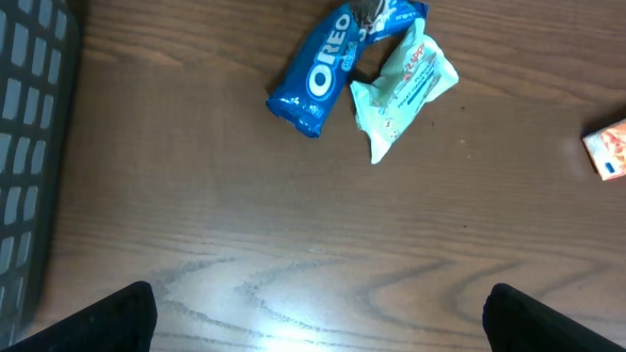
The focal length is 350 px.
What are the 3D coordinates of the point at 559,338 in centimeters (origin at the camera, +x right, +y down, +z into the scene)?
(4.8, 3.2, 6.6)

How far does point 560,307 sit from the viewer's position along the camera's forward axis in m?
0.38

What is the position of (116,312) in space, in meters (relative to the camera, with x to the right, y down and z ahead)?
(-0.047, 0.033, 0.083)

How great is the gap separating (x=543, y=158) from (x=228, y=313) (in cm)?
37.3

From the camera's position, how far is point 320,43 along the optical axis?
320mm

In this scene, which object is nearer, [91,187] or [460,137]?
[91,187]

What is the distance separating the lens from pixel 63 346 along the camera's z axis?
66 mm

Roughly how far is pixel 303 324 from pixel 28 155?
274mm

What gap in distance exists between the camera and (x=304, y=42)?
0.33m

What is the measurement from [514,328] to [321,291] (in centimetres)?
28.1

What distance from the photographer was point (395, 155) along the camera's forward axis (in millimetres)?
358

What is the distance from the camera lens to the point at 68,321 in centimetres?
7.2

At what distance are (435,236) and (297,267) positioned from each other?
0.15 metres

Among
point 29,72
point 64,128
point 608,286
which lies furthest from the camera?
point 608,286

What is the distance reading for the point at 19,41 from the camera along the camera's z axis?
0.740 ft

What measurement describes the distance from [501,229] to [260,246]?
0.26 meters

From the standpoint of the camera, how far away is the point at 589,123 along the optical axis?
384mm

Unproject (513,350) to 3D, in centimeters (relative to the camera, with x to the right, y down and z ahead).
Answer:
(4.8, 4.2, 8.2)

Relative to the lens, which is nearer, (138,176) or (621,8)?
(138,176)

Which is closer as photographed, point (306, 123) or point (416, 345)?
point (306, 123)

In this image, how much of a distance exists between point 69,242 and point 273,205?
190mm

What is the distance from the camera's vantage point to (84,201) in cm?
32.2

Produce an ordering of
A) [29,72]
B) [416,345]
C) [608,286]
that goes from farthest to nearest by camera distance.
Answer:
[608,286] → [416,345] → [29,72]
